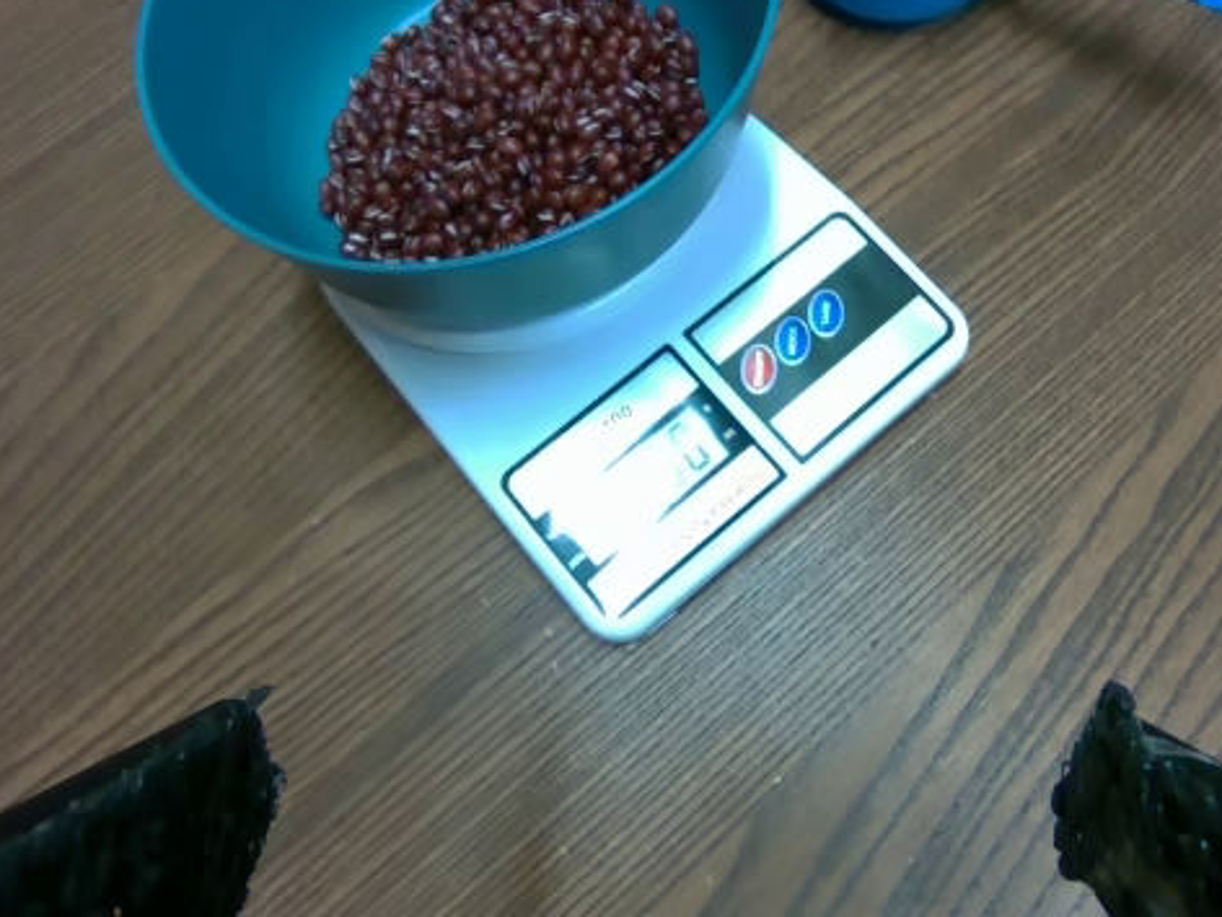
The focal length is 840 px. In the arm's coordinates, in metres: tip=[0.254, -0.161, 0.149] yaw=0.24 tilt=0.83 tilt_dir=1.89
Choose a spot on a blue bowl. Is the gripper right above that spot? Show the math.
Blue bowl: pixel (252, 50)
Where the gripper would land: (726, 767)
Error right in the picture ≈ -0.137 m
Error up in the picture ≈ 0.197 m
Picture right, in the arm's axes = (cos(yaw), sin(yaw)) = (cos(0.24), sin(0.24)) = (0.971, 0.238)
Picture up, in the arm's axes = (-sin(yaw), cos(yaw)) = (-0.238, 0.971)
Move = error right × picture right + error up × picture up = -0.137 × (0.971, 0.238) + 0.197 × (-0.238, 0.971) = (-0.180, 0.159) m
New position = tip + move = (0.254, -0.161) + (-0.180, 0.159) = (0.074, -0.002) m
Distance to move = √((-0.180)² + 0.159²) = 0.240 m
Lined up (within 0.02 m)? 0.240 ≥ 0.02, so no
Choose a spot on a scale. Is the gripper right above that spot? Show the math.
Scale: pixel (643, 420)
Where the gripper would land: (726, 767)
Error right in the picture ≈ -0.023 m
Error up in the picture ≈ 0.099 m
Picture right, in the arm's axes = (cos(yaw), sin(yaw)) = (cos(0.24), sin(0.24)) = (0.971, 0.238)
Picture up, in the arm's axes = (-sin(yaw), cos(yaw)) = (-0.238, 0.971)
Move = error right × picture right + error up × picture up = -0.023 × (0.971, 0.238) + 0.099 × (-0.238, 0.971) = (-0.046, 0.091) m
New position = tip + move = (0.254, -0.161) + (-0.046, 0.091) = (0.208, -0.070) m
Distance to move = √((-0.046)² + 0.091²) = 0.102 m
Lined up (within 0.02 m)? 0.102 ≥ 0.02, so no
